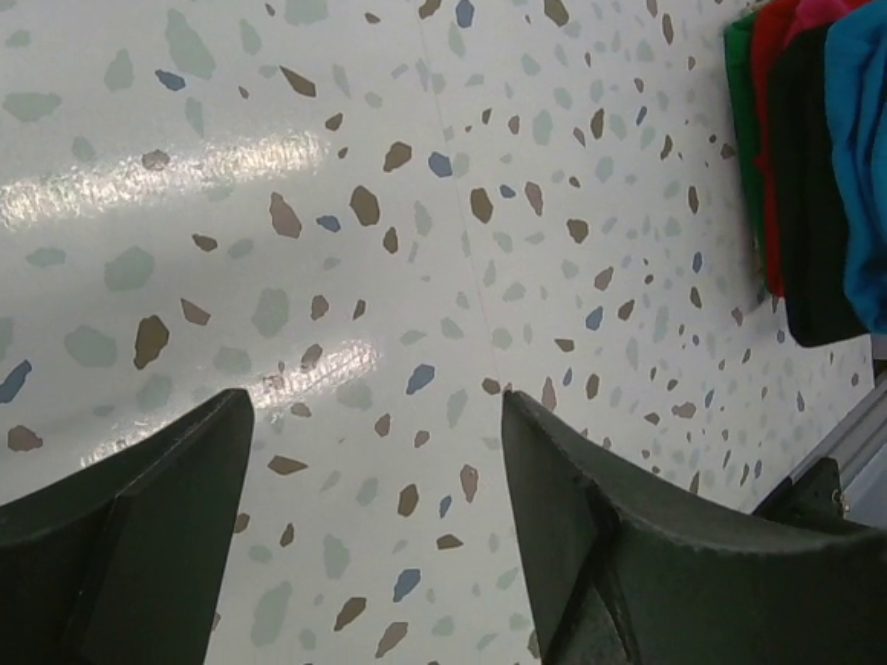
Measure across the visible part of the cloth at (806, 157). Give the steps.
True size: about 20.5 cm
Opposite edges: (793, 41), (827, 343)
Size in the image = sqrt((827 - 793)^2 + (343 - 41)^2) = 304 px
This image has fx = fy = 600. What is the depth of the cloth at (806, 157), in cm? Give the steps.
Distance = focal length * true size / size in the image = 600 * 20.5 / 304 = 40.5 cm
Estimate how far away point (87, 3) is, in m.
0.211
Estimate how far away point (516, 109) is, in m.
0.329
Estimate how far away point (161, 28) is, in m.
0.225
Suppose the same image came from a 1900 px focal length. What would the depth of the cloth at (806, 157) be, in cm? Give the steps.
Distance = focal length * true size / size in the image = 1900 * 20.5 / 304 = 128.1 cm
